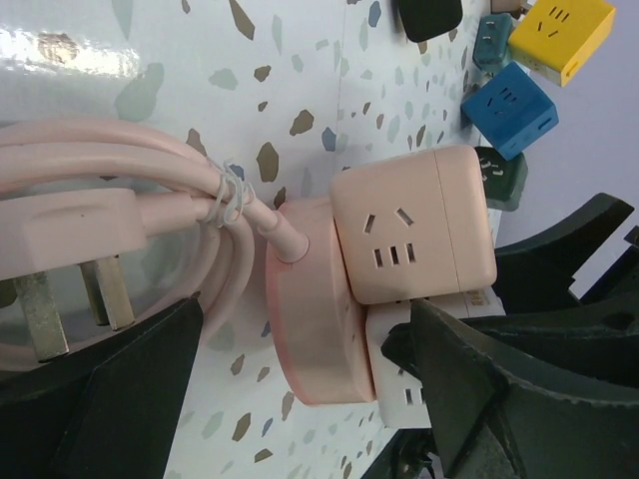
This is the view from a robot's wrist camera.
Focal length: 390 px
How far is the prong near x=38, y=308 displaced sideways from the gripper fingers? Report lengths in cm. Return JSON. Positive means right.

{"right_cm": -5.4}

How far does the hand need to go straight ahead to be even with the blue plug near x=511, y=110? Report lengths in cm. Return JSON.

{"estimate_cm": 24.5}

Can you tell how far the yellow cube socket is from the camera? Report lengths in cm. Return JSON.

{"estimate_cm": 34.0}

